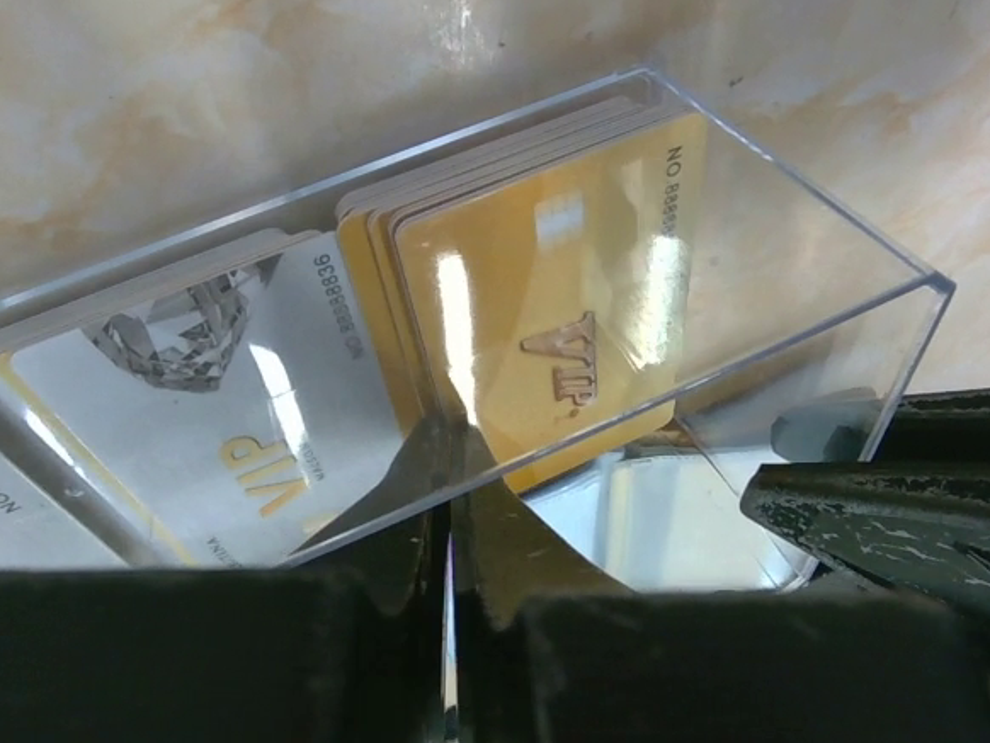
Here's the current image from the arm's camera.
1. How far is the gold card @ (543, 266) in front of your fingers, counting only the direction they point?
1.8 cm
2. With a tolerance of 2.1 cm, is the gripper pointed at the gold card @ (543, 266)?
A) Yes B) No
B) No
